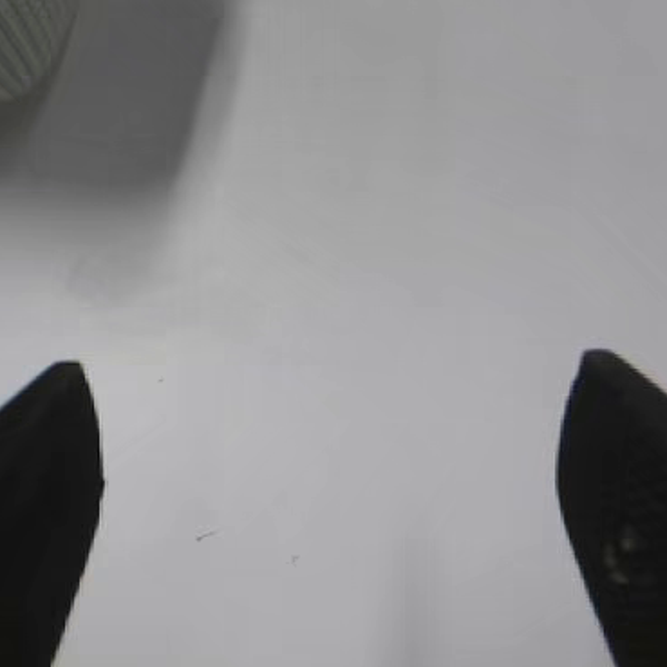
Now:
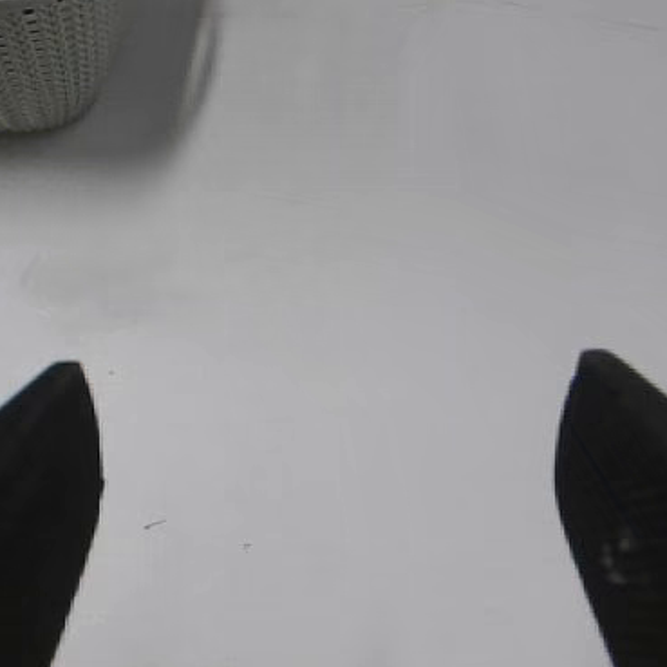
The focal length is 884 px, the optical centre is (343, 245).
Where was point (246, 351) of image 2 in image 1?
[283, 362]
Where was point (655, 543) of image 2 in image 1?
on the gripper
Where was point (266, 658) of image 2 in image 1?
[311, 662]
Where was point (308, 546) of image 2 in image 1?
[347, 557]
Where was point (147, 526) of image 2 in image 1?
[195, 538]
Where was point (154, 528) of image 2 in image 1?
[202, 539]
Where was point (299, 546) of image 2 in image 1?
[338, 557]
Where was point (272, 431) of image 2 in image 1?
[310, 443]
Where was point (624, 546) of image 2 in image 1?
on the gripper
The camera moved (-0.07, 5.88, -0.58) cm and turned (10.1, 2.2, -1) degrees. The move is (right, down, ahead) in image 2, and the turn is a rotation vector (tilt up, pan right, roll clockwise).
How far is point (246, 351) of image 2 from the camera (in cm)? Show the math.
Match in image 1: (283, 362)
Lens distortion: small
With the camera's turn undone = (283, 362) rotated by (-10.1, -2.2, 1) degrees = (242, 525)
Parallax in y = 525 − 351 = 174 px
Pixels from centre = 525 − 245 = 280 px
Depth = (focal length × move down − pixels from centre × move ahead) ÷ parallax = (884 × 5.88 − 280 × (-0.58)) ÷ 174 = (5197.92 − (-162.4)) ÷ 174 = 5360.32 ÷ 174 = 30.8 cm
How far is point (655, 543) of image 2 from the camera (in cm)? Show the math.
Match in image 1: it moves with the camera, so can't triangulate
Estimated depth ≈ 9.3 cm
